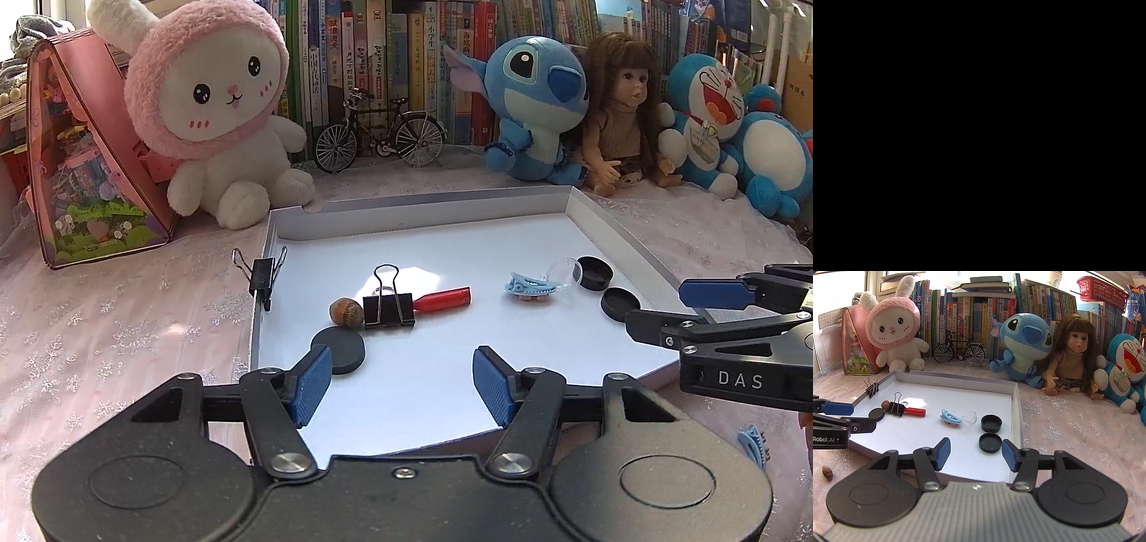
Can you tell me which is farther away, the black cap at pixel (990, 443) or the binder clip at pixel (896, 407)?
The binder clip.
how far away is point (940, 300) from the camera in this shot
16.7 inches.
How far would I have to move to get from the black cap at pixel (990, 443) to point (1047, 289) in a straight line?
20.5 inches.
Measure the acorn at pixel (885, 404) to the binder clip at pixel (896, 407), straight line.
1.0 inches.
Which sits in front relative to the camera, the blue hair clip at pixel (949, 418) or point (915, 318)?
The blue hair clip at pixel (949, 418).
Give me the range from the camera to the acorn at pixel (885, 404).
10.1 inches.
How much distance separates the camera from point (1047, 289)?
15.0 inches.
